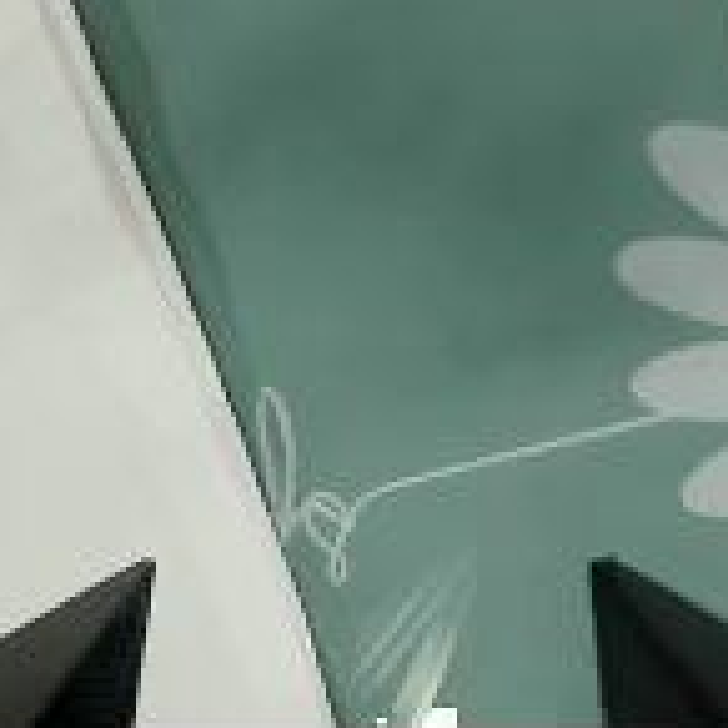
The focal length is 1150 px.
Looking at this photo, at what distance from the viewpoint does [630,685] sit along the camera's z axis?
0.581 feet

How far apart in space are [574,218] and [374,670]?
0.122 metres

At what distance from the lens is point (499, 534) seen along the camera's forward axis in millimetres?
241

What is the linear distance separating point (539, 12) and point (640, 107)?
2.4 centimetres

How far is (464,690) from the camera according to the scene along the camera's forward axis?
0.261 metres

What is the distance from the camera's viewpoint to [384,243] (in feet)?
0.743

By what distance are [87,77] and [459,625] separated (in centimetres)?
14.2

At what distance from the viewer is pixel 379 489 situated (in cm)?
24.9

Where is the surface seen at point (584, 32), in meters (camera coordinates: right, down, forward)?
(0.038, -0.056, 0.196)

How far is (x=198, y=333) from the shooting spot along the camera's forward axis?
25.2 centimetres

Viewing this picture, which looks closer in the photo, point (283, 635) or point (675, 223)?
point (675, 223)

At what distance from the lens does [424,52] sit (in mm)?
208

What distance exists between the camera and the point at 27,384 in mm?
278

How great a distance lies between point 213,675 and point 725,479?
0.469ft

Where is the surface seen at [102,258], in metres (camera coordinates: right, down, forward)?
(-0.058, -0.023, 0.255)

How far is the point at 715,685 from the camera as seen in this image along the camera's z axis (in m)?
0.146

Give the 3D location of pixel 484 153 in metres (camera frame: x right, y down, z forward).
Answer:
(0.022, -0.039, 0.211)

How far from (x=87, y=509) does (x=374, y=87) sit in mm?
134

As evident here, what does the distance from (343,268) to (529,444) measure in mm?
51
